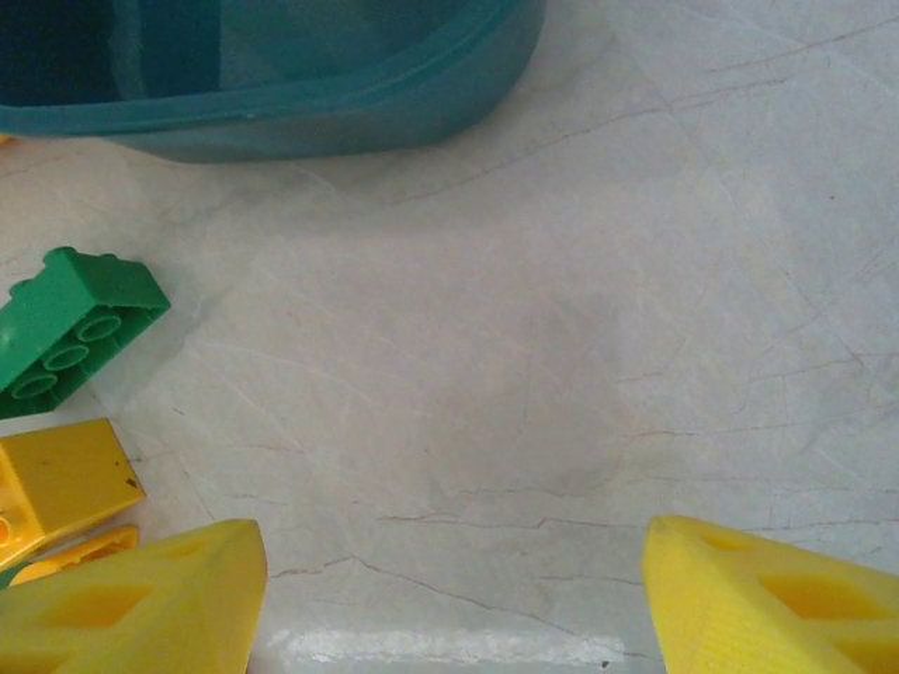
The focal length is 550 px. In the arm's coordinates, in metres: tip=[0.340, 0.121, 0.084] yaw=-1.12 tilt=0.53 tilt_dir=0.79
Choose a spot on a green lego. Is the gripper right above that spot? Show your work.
Green lego: pixel (70, 330)
Going straight down, the gripper lands at: (497, 465)
Gap right in the image ≈ -0.129 m
Gap up in the image ≈ 0.041 m
Image right, in the arm's axes = (cos(yaw), sin(yaw)) = (cos(-1.12), sin(-1.12)) = (0.436, -0.900)
Image up, in the arm's axes = (-sin(yaw), cos(yaw)) = (0.900, 0.436)
Move = gap right · image right + gap up · image up = -0.129 · (0.436, -0.900) + 0.041 · (0.900, 0.436) = (-0.019, 0.134) m
Target = tip + move = (0.340, 0.121) + (-0.019, 0.134) = (0.321, 0.255) m
Length of the move = √((-0.019)² + 0.134²) = 0.135 m
Lined up (within 0.02 m)? 0.135 ≥ 0.02, so no
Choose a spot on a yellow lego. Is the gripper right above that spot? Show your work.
Yellow lego: pixel (56, 485)
Going straight down, the gripper lands at: (497, 465)
Gap right in the image ≈ -0.128 m
Gap up in the image ≈ -0.005 m
Image right, in the arm's axes = (cos(yaw), sin(yaw)) = (cos(-1.12), sin(-1.12)) = (0.436, -0.900)
Image up, in the arm's axes = (-sin(yaw), cos(yaw)) = (0.900, 0.436)
Move = gap right · image right + gap up · image up = -0.128 · (0.436, -0.900) + (-0.005) · (0.900, 0.436) = (-0.060, 0.113) m
Target = tip + move = (0.340, 0.121) + (-0.060, 0.113) = (0.280, 0.234) m
Length of the move = √((-0.060)² + 0.113²) = 0.128 m
Lined up (within 0.02 m)? 0.128 ≥ 0.02, so no
